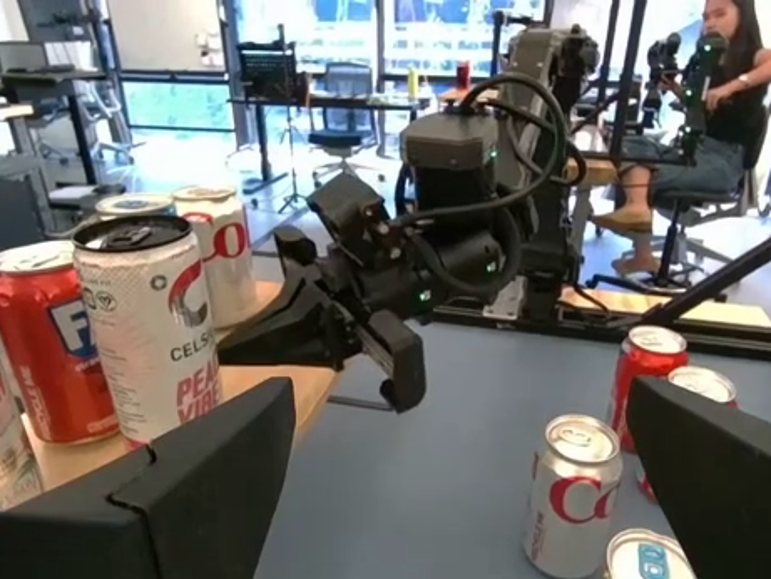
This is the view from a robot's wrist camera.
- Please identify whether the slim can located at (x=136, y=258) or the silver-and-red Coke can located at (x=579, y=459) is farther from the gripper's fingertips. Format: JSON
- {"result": "silver-and-red Coke can"}
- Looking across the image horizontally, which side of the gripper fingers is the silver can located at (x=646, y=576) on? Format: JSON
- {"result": "right"}
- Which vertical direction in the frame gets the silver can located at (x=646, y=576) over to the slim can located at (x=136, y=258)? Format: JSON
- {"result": "up"}
